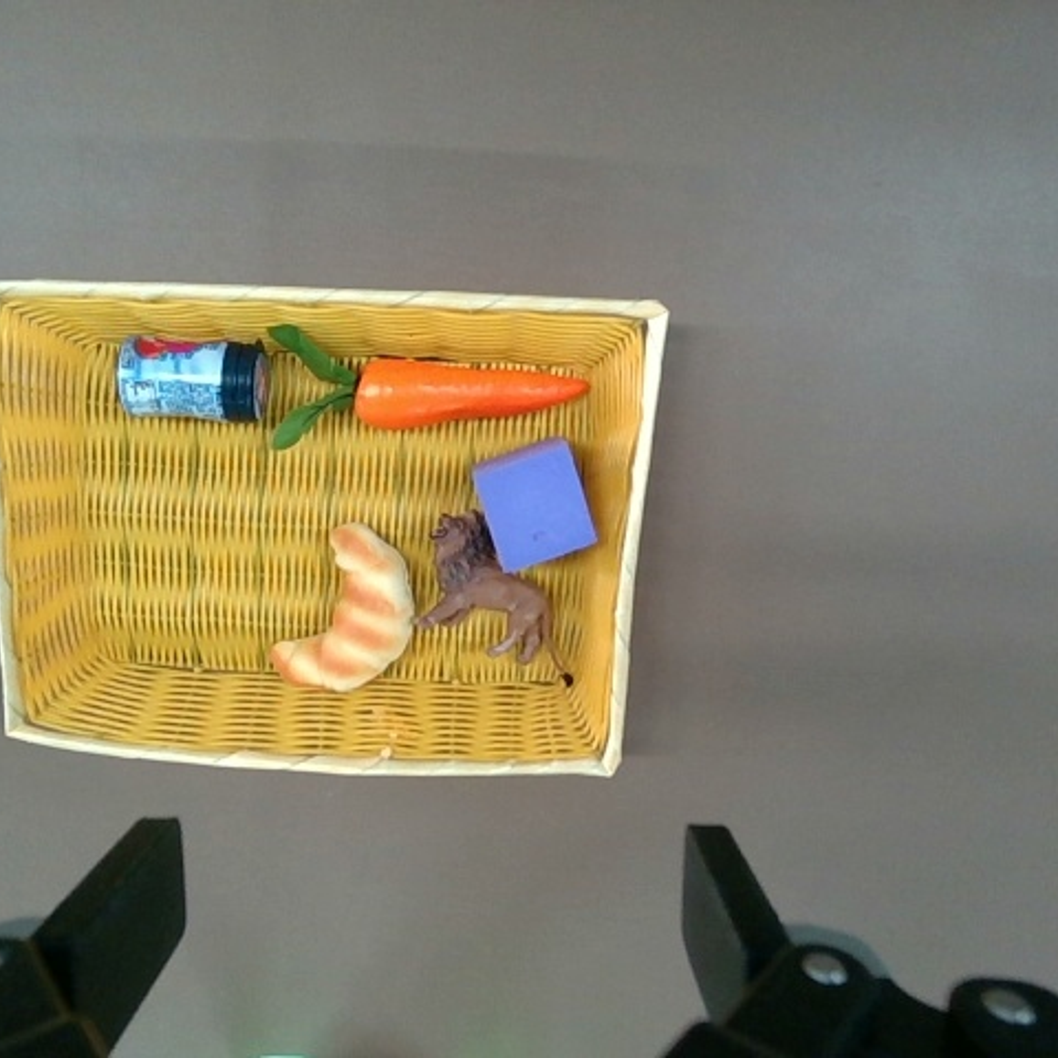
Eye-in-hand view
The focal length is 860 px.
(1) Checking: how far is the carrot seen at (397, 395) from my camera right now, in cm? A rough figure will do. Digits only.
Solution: 51
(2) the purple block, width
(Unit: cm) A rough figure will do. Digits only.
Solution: 6
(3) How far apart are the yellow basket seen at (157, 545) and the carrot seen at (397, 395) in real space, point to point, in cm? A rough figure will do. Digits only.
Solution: 20
